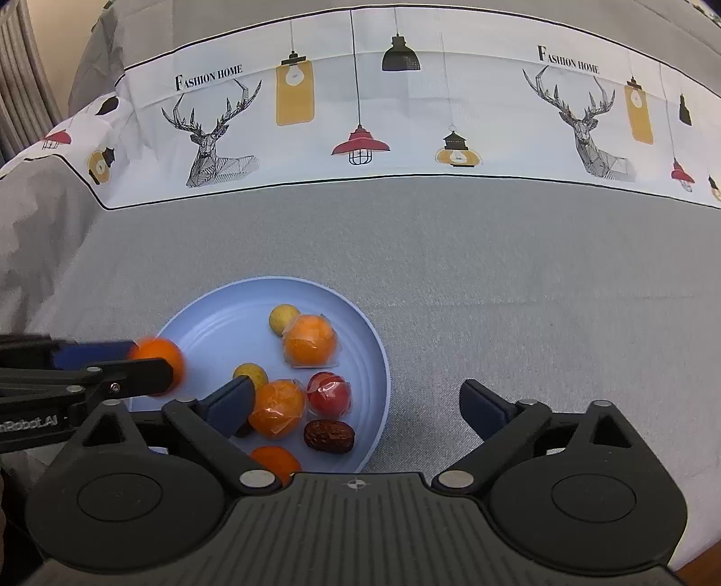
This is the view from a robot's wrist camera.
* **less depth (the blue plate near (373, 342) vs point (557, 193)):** The blue plate near (373, 342).
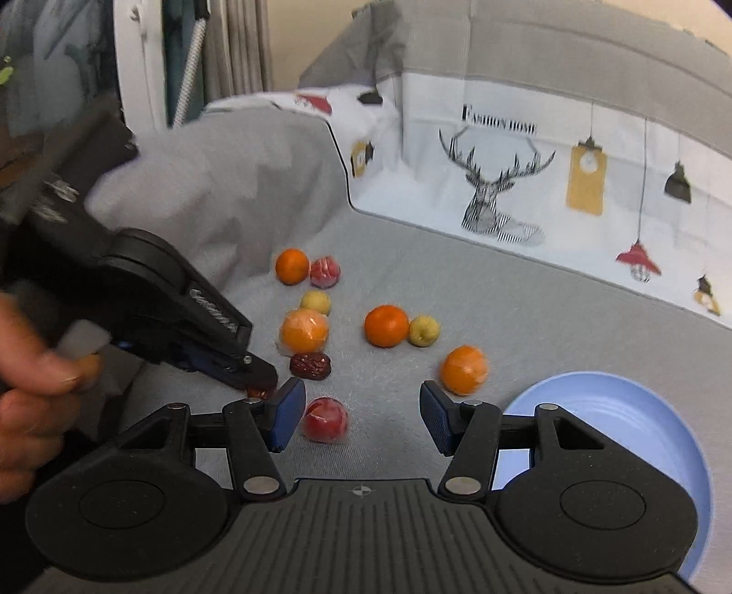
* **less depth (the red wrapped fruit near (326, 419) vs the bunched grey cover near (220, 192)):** The red wrapped fruit.
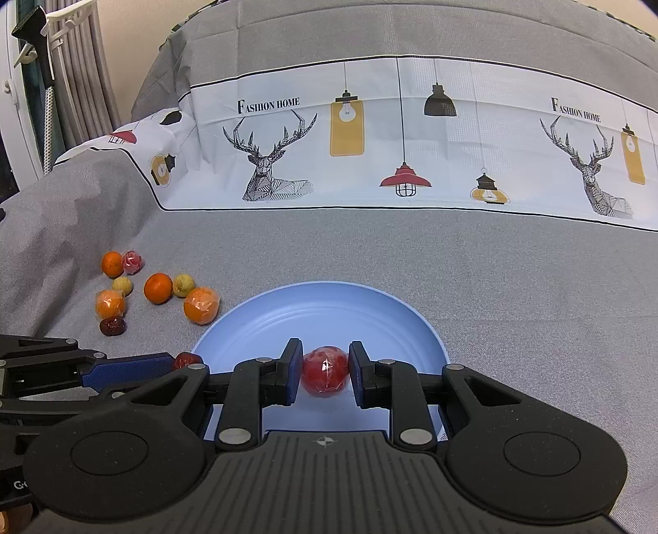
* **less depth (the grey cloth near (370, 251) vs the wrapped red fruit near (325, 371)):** The wrapped red fruit.
